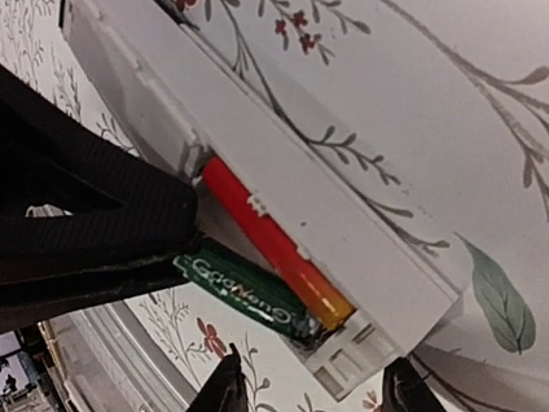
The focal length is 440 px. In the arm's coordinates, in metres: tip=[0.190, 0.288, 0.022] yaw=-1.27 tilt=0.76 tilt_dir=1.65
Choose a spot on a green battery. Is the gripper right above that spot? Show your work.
Green battery: pixel (228, 276)
Spot straight below the gripper: (357, 334)
Gap right in the image ≈ -0.013 m
Gap up in the image ≈ 0.026 m
Image right, in the arm's axes = (cos(yaw), sin(yaw)) = (cos(-1.27), sin(-1.27)) = (0.296, -0.955)
Image up, in the arm's axes = (-sin(yaw), cos(yaw)) = (0.955, 0.296)
Move = gap right × image right + gap up × image up = -0.013 × (0.296, -0.955) + 0.026 × (0.955, 0.296) = (0.021, 0.020) m
Target = tip + move = (0.190, 0.288) + (0.021, 0.020) = (0.211, 0.308) m
Distance to move = √(0.021² + 0.020²) = 0.029 m
Lined up (within 0.02 m)? 0.029 ≥ 0.02, so no
